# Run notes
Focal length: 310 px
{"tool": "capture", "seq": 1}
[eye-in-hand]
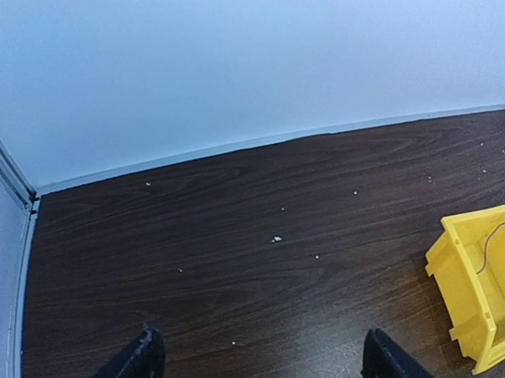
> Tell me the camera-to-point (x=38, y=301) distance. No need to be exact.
32 cm
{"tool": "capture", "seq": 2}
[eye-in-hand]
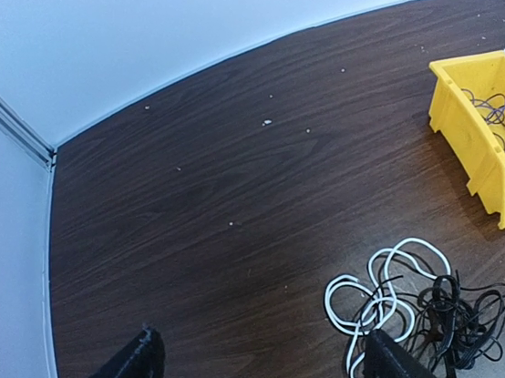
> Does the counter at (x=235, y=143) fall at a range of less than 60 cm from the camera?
Yes
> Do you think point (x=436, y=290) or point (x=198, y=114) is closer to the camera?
Point (x=436, y=290)
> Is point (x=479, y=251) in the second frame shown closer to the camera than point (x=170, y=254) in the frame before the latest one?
Yes
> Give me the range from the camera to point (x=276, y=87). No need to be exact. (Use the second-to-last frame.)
47 cm
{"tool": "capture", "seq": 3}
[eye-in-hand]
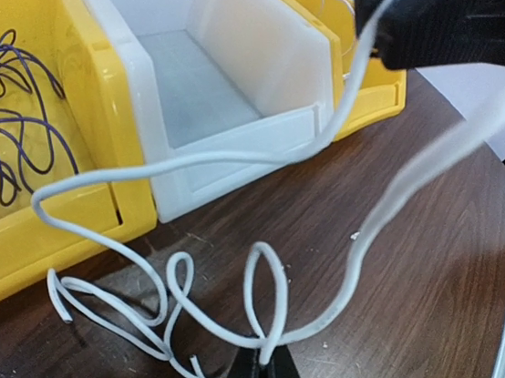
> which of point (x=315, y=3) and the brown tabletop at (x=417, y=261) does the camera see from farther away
Point (x=315, y=3)
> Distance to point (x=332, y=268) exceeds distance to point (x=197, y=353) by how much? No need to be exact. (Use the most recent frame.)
5 cm
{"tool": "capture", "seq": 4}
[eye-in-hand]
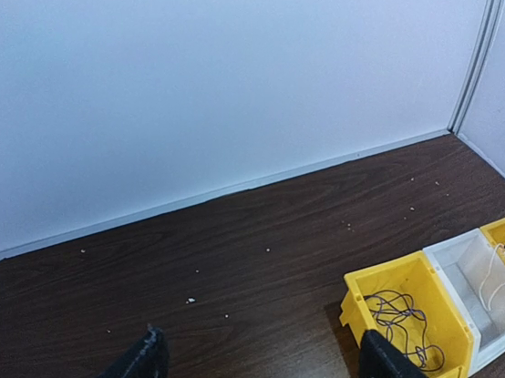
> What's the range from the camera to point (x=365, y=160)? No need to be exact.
61 cm
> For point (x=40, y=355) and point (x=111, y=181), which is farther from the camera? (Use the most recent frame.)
Point (x=111, y=181)
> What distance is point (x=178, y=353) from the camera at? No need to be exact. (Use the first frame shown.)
29 cm
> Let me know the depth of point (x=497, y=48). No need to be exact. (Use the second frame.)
36 cm
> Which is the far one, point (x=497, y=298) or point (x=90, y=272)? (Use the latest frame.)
Point (x=90, y=272)
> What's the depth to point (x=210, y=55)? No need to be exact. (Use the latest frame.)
40 cm
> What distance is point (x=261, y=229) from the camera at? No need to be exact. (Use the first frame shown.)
40 cm
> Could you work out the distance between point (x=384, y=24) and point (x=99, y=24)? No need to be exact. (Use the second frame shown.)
47 cm
